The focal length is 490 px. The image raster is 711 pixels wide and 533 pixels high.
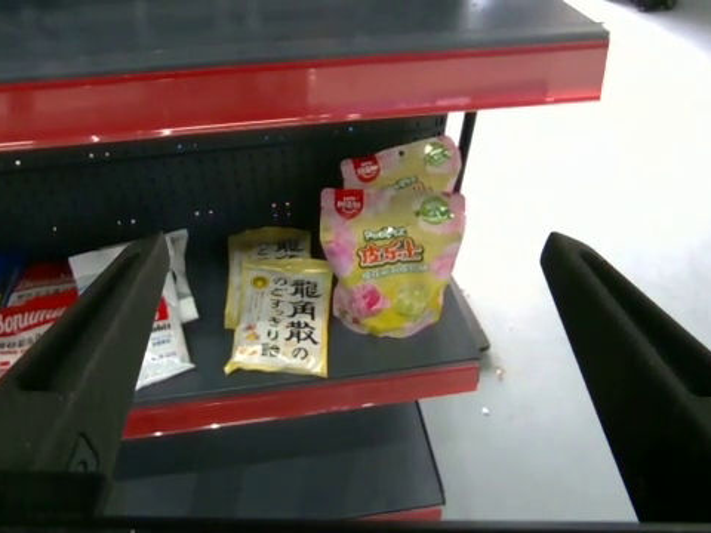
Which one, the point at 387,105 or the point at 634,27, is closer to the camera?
the point at 387,105

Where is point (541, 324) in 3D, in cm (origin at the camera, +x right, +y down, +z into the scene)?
(52.7, 16.9, 144.0)

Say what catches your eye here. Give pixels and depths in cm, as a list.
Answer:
- yellow packet [282,302]: 68.5 cm

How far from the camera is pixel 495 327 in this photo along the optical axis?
1.421m

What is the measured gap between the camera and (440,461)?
115.8cm

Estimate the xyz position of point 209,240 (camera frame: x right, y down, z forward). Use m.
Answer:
(-0.243, -0.042, 0.798)

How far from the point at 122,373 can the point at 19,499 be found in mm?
37

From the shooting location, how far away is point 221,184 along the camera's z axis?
2.428ft

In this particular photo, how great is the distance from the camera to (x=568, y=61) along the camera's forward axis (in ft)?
1.140

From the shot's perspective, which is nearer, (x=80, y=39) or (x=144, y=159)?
(x=80, y=39)

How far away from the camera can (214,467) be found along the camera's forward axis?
3.133 feet

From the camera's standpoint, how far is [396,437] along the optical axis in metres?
1.020

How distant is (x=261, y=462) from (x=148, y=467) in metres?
0.225

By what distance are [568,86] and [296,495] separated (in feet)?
2.799

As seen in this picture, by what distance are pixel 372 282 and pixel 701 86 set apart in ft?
7.876

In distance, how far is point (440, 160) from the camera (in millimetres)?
661

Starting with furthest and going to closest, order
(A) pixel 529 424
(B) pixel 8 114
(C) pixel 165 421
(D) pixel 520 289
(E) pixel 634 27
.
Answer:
1. (E) pixel 634 27
2. (D) pixel 520 289
3. (A) pixel 529 424
4. (C) pixel 165 421
5. (B) pixel 8 114

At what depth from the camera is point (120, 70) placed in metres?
0.295
